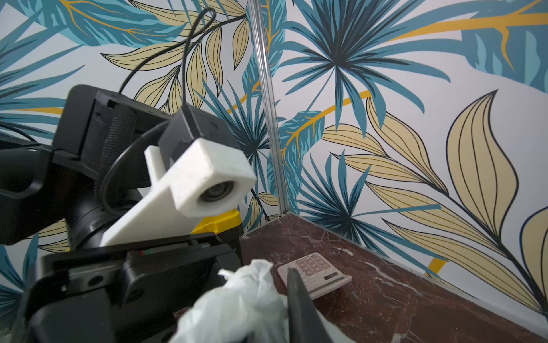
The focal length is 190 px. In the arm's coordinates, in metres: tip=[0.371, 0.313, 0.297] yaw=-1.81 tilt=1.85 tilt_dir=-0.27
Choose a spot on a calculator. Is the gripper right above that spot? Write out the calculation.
Calculator: at (314, 275)
Where the gripper would land: (270, 278)
Gap right in the image ≈ 0.071 m
Gap up in the image ≈ 0.298 m
Image right, in the arm's axes = (cos(yaw), sin(yaw)) = (cos(-1.81), sin(-1.81)) = (-0.237, -0.972)
Image up, in the arm's axes = (-sin(yaw), cos(yaw)) = (0.972, -0.237)
Move = gap right × image right + gap up × image up = 0.071 × (-0.237, -0.972) + 0.298 × (0.972, -0.237) = (0.273, -0.140) m
New position = tip + move = (0.371, 0.313) + (0.273, -0.140) = (0.644, 0.173) m
Distance to move = √(0.273² + (-0.140)²) = 0.307 m
Lined up (within 0.02 m)? 0.307 ≥ 0.02, so no
